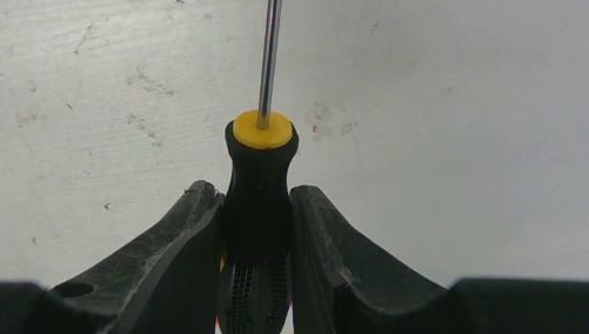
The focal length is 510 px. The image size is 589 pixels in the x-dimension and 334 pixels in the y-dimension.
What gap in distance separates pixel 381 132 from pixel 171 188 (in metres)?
0.145

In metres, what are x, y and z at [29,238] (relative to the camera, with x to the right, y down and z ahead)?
(-0.186, 0.050, 0.353)

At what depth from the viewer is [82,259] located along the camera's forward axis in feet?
1.223

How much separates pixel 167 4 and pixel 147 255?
0.209 m

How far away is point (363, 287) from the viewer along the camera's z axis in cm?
7.2

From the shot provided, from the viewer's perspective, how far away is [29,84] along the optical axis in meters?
0.281

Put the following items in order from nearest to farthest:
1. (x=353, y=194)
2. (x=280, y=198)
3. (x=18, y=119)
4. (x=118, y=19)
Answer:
(x=280, y=198) < (x=118, y=19) < (x=18, y=119) < (x=353, y=194)

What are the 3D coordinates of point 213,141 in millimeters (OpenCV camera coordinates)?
(-52, -16, 323)

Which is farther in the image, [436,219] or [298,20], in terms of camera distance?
[436,219]

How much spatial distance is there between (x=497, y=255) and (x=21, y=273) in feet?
1.221

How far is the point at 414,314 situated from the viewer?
1.71 inches

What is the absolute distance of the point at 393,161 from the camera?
35.4 cm

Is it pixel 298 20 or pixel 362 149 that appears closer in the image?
pixel 298 20

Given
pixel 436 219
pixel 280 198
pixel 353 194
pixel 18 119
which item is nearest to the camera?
pixel 280 198

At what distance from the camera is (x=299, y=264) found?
0.377ft

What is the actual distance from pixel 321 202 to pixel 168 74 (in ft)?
0.649

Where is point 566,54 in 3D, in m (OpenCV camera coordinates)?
(0.168, -0.070, 0.319)

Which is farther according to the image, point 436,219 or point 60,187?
point 436,219

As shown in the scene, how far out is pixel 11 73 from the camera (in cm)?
27.5

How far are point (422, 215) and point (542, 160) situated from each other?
0.303 feet

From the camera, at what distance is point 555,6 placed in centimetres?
29.7

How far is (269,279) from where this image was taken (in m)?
0.138

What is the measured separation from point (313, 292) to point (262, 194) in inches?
1.66
